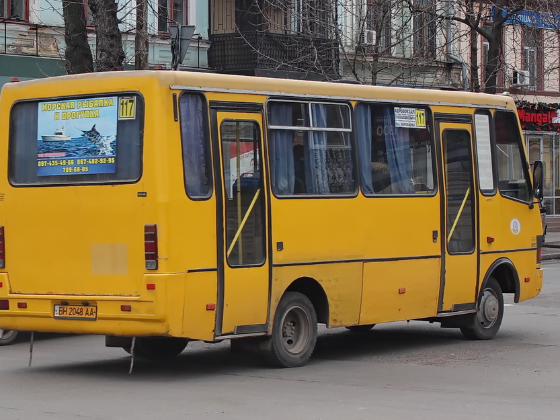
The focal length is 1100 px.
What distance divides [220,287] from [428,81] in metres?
26.9

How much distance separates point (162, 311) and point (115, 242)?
2.59 feet

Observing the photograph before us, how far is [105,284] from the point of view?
969cm

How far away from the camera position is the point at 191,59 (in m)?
30.7

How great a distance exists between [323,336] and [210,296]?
407 centimetres

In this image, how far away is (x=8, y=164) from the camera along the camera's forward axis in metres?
10.4

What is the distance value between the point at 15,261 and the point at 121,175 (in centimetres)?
144

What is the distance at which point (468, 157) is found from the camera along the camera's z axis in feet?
41.9

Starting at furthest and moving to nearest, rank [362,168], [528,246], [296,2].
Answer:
[296,2]
[528,246]
[362,168]

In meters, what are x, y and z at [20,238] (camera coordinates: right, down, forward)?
(-2.42, 0.27, 10.24)

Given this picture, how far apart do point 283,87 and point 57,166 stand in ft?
7.47

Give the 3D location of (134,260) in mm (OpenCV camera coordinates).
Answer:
(-1265, 437, 9538)

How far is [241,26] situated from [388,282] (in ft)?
67.1

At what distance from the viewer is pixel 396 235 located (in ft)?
38.4

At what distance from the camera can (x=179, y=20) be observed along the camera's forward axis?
100.0 feet

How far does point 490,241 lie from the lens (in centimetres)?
1291

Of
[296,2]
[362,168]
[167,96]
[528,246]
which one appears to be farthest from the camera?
[296,2]

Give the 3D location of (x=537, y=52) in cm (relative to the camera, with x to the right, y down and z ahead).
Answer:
(887, -544, 3797)

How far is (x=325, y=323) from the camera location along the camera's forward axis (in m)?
11.1

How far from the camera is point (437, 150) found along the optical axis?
1235 cm

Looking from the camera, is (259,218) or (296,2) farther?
(296,2)

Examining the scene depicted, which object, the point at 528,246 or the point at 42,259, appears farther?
the point at 528,246
